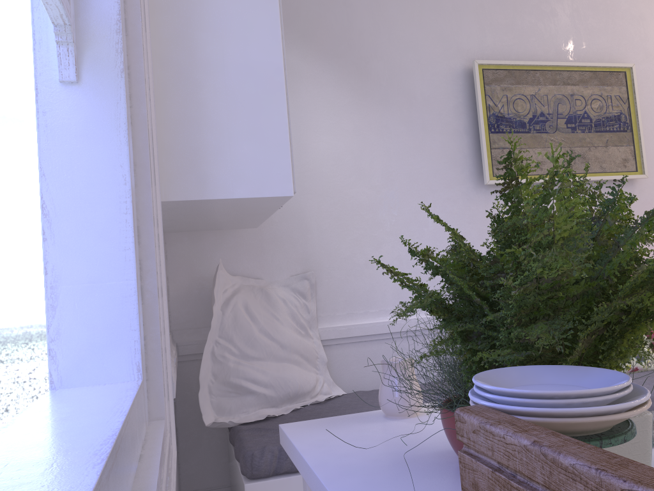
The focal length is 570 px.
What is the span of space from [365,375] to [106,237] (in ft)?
5.50

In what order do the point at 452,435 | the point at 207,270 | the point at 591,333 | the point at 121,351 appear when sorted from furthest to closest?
the point at 207,270 > the point at 121,351 > the point at 452,435 > the point at 591,333

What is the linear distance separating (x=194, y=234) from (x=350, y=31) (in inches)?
49.0

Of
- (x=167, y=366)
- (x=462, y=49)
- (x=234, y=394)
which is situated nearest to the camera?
(x=167, y=366)

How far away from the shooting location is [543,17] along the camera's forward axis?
9.96 feet

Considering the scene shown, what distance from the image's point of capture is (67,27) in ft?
3.86

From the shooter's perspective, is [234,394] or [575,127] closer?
[234,394]

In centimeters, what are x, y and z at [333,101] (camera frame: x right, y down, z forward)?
(3, -69, 270)

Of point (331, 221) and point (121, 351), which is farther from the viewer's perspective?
point (331, 221)

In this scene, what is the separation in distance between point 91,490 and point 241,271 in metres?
2.01

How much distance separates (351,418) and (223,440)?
115cm

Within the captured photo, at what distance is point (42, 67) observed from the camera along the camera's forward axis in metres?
1.20

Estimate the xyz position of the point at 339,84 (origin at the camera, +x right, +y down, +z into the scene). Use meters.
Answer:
(0.06, -0.77, 2.71)

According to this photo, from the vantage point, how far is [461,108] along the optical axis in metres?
2.86

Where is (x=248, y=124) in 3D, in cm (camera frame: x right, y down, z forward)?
(-23, -35, 162)

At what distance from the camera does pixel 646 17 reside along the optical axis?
3.21 m

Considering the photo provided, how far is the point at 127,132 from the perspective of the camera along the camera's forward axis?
48.6 inches

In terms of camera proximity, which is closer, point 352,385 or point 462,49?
point 352,385

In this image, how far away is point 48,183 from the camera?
119 centimetres

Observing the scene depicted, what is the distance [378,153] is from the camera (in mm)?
2732

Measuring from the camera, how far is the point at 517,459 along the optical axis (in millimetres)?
422

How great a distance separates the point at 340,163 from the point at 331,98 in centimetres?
32

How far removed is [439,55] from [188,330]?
1.81 metres
